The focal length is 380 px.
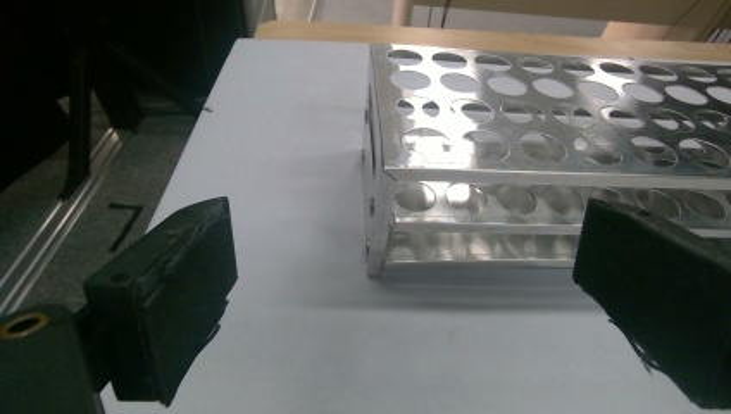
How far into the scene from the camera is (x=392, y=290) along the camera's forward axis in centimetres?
18.3

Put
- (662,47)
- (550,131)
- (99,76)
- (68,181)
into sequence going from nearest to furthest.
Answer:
(550,131), (662,47), (68,181), (99,76)

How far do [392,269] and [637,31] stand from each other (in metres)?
2.046

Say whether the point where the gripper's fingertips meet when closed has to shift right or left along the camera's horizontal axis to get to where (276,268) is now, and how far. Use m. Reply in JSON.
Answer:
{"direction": "left", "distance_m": 0.054}

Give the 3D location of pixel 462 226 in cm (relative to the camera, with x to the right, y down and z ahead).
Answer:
(4.2, 0.8, 16.0)

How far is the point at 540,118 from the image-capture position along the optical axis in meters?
0.162

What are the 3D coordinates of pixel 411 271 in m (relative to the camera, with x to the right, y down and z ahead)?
(0.023, 0.033, 0.191)

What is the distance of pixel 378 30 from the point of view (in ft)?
1.441

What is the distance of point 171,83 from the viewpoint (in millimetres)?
1287

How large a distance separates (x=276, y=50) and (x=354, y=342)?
11.31 inches

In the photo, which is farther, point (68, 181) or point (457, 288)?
point (68, 181)

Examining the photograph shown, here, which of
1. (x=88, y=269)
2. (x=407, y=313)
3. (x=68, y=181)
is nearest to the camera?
(x=407, y=313)

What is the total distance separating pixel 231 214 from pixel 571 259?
0.592 feet

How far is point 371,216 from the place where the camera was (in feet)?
0.567

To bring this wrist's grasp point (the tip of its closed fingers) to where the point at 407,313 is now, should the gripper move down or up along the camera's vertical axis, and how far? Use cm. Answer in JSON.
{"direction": "down", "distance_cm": 4.2}

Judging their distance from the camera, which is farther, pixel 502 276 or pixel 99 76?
pixel 99 76

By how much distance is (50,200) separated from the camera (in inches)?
41.50

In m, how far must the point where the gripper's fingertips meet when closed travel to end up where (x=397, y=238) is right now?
0.067

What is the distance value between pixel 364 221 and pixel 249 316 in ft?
0.260

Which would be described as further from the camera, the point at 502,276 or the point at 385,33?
the point at 385,33

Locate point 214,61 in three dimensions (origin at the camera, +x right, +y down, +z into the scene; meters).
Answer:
(-0.535, -0.518, 1.322)

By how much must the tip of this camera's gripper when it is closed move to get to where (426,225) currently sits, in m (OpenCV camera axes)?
(0.016, 0.000, 0.044)

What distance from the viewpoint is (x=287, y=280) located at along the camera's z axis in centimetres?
18.3

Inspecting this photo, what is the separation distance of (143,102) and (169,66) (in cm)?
18.3

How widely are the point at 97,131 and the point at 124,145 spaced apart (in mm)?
111

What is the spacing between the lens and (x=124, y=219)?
1050 millimetres

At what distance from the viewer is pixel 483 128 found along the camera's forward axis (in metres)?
0.153
